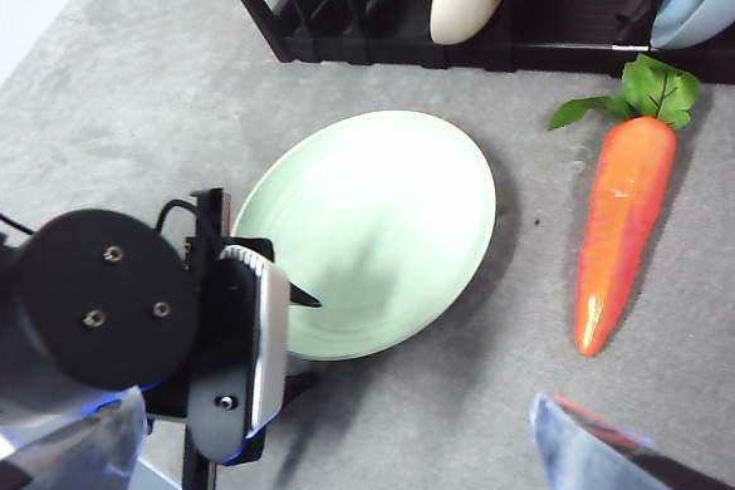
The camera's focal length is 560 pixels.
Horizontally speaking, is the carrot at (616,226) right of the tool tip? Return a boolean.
True

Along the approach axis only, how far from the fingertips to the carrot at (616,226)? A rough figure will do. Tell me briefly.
The carrot at (616,226): 19 cm.

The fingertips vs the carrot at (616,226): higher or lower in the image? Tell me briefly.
The fingertips are lower in the image.

